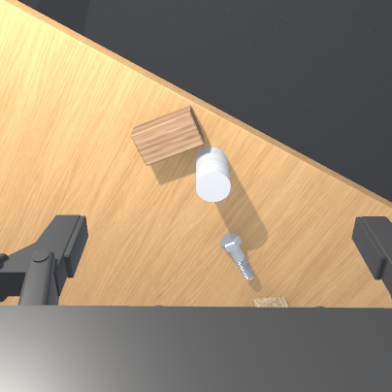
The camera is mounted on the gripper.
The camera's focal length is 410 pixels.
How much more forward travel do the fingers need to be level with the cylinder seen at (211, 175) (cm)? Close to 28.1 centimetres.
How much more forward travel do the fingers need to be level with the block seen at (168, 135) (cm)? Close to 32.0 centimetres.
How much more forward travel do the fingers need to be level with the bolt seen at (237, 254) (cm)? Close to 32.7 centimetres.
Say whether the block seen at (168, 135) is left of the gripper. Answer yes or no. yes
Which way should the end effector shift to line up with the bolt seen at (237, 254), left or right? The answer is right.
